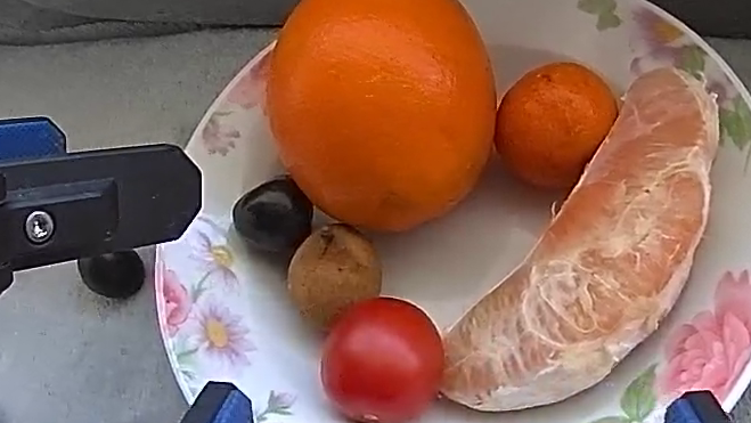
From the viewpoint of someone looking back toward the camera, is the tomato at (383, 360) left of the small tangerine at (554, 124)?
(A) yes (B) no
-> B
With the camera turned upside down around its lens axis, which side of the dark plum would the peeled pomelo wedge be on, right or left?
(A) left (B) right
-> A
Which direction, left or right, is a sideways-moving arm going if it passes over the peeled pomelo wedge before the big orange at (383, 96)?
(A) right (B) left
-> B
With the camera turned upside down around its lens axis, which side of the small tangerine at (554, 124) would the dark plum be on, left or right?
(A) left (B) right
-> B
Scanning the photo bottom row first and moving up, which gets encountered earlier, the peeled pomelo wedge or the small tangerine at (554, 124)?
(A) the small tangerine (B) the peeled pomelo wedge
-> B
